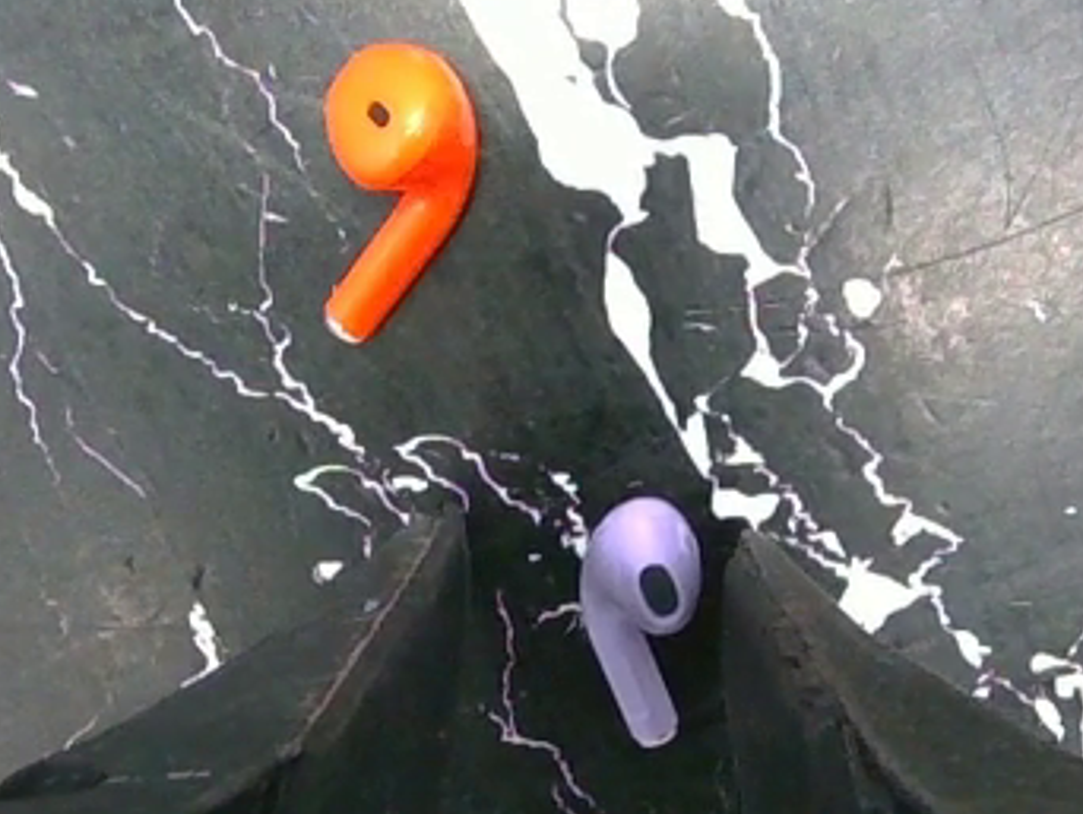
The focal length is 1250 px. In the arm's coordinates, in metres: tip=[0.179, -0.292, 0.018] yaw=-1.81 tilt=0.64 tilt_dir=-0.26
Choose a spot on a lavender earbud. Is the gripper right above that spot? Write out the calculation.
Lavender earbud: pixel (644, 574)
Spot straight below the gripper: (589, 552)
Offset right in the image ≈ 0.006 m
Offset up in the image ≈ -0.001 m
Image right, in the arm's axes = (cos(yaw), sin(yaw)) = (cos(-1.81), sin(-1.81)) = (-0.237, -0.972)
Image up, in the arm's axes = (-sin(yaw), cos(yaw)) = (0.972, -0.237)
Move = offset right · image right + offset up · image up = 0.006 · (-0.237, -0.972) + (-0.001) · (0.972, -0.237) = (-0.002, -0.006) m
New position = tip + move = (0.179, -0.292) + (-0.002, -0.006) = (0.177, -0.298) m
Distance to move = √((-0.002)² + (-0.006)²) = 0.006 m
Lined up (within 0.02 m)? 0.006 < 0.02, so yes
